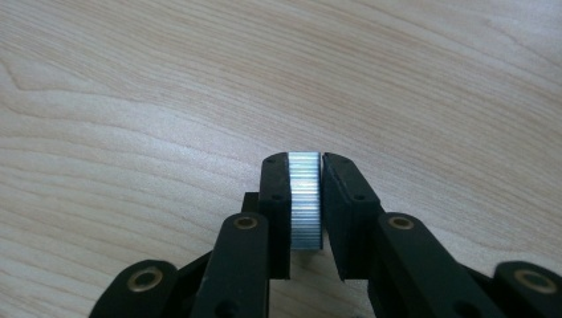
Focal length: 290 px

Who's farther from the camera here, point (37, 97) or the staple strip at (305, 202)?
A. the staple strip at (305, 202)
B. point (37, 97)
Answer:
B. point (37, 97)
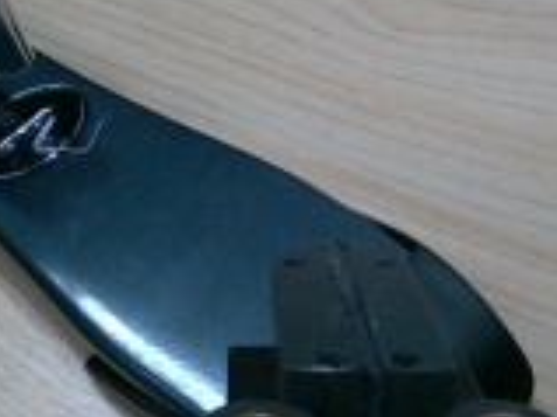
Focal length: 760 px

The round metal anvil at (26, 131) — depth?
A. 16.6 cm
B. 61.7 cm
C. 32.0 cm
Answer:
A. 16.6 cm
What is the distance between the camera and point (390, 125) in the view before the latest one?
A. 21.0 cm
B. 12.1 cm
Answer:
B. 12.1 cm
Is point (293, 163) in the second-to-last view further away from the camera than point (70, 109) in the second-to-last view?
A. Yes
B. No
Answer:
B. No
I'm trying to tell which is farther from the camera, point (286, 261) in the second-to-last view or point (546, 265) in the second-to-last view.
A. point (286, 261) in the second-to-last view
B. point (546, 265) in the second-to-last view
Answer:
B. point (546, 265) in the second-to-last view
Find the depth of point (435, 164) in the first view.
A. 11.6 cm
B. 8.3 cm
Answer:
A. 11.6 cm
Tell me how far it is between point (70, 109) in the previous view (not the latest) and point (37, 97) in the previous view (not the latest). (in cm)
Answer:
1.8 cm
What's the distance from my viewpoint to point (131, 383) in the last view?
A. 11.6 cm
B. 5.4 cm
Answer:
A. 11.6 cm
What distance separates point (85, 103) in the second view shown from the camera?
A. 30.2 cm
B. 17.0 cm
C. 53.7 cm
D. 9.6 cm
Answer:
B. 17.0 cm
